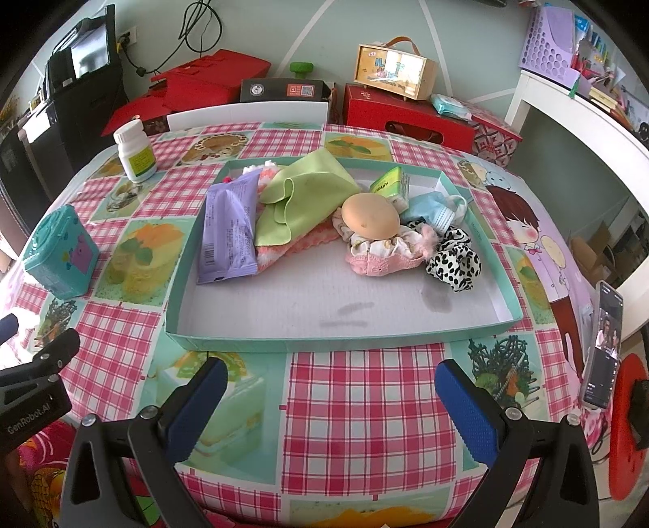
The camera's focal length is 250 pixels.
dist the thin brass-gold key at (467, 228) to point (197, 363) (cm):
thin brass-gold key not visible
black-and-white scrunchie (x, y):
(456, 260)
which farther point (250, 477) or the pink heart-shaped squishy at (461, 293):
can't see any pink heart-shaped squishy
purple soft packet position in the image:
(229, 232)
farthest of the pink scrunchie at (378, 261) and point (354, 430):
pink scrunchie at (378, 261)
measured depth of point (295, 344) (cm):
16
